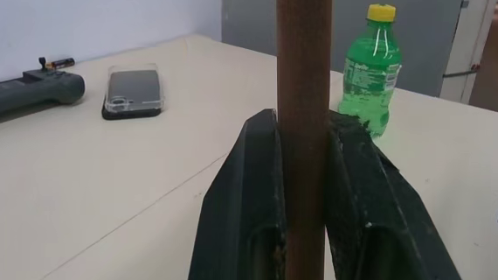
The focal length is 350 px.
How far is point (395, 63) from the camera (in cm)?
38.1
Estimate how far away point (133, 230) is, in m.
0.276
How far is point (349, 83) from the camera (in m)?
0.401
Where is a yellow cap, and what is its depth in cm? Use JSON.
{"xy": [378, 12], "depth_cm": 37.4}
